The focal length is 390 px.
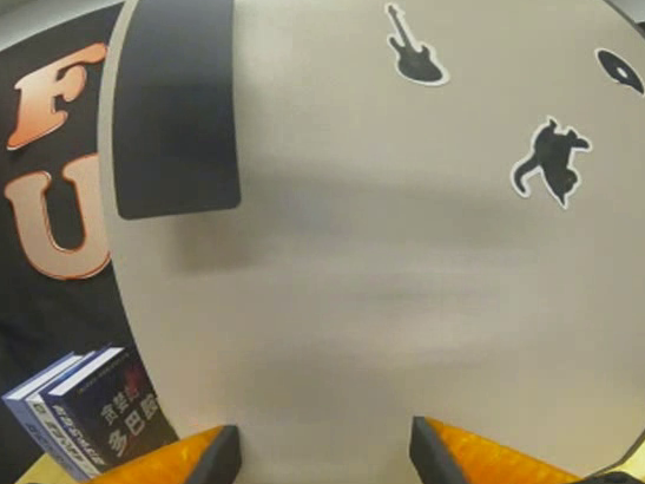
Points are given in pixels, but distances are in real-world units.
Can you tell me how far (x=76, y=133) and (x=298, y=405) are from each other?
2.689 feet

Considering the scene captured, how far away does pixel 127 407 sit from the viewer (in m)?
0.409

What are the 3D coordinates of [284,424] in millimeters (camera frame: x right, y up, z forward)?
(-16, -89, 148)

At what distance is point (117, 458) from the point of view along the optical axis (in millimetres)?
344

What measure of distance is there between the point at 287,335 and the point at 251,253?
0.126 ft

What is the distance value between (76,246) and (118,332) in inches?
9.10

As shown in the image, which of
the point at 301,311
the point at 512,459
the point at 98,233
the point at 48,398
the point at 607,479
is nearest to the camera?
the point at 607,479

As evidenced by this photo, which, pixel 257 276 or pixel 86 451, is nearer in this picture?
pixel 257 276

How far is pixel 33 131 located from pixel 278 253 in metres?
0.907

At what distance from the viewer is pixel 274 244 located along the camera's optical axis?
0.134 m

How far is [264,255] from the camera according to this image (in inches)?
5.26

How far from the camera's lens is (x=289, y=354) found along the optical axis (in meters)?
0.142

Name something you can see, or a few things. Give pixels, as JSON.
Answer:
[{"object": "closed cabinet door", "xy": [407, 308]}]

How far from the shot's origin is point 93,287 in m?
0.712

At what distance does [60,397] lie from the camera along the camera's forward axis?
0.300 metres

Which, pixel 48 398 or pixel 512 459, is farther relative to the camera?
pixel 48 398

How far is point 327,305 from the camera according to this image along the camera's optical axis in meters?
0.139

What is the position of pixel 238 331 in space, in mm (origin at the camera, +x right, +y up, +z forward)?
(-31, -37, 138)
